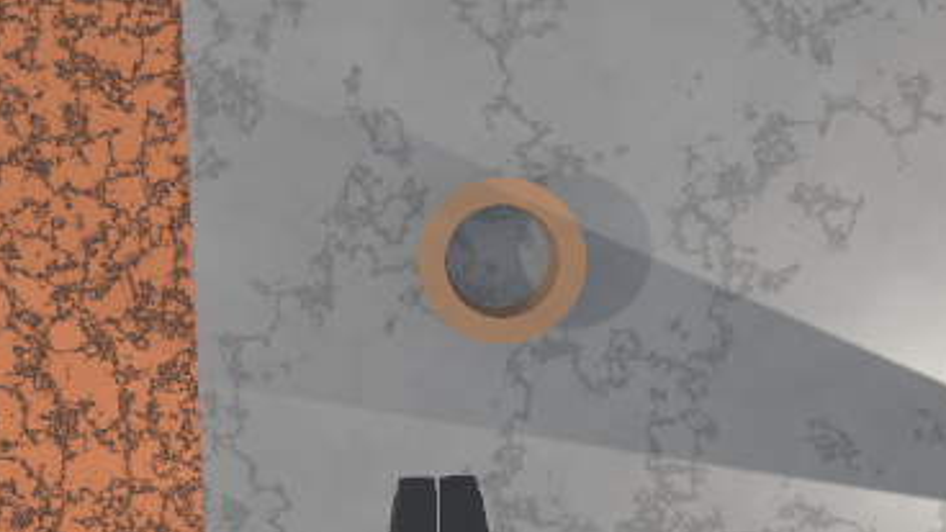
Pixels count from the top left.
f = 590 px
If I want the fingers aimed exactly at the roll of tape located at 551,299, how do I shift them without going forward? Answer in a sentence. 3.1 inches to the right and 0.5 inches up should do it.
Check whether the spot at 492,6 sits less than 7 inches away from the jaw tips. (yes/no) no
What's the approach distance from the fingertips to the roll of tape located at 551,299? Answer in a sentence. The roll of tape located at 551,299 is 10.0 inches ahead.
